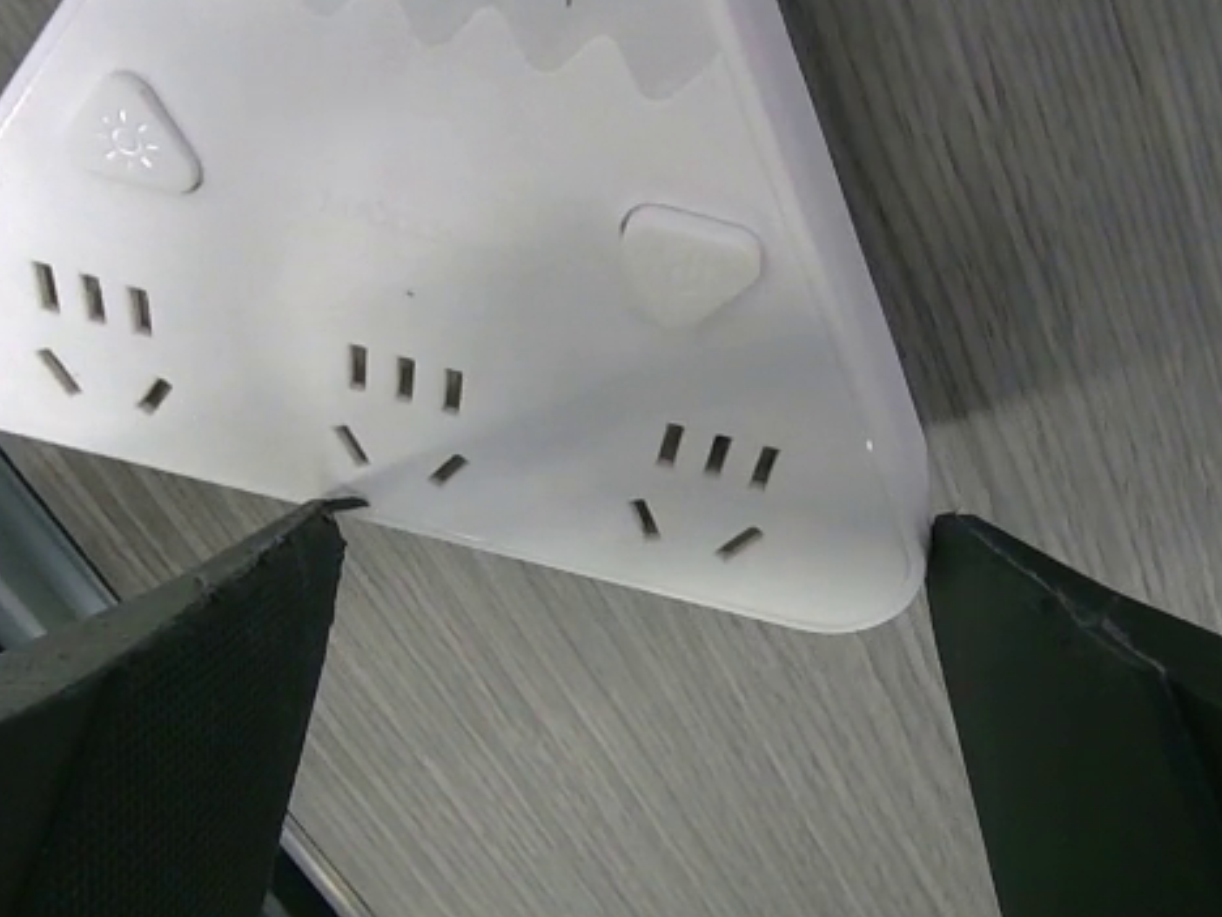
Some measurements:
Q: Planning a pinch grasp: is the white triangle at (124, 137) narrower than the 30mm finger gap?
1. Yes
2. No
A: 1
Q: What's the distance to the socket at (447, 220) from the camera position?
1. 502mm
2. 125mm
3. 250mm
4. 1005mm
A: 2
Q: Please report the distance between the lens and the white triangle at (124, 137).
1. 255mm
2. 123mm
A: 2
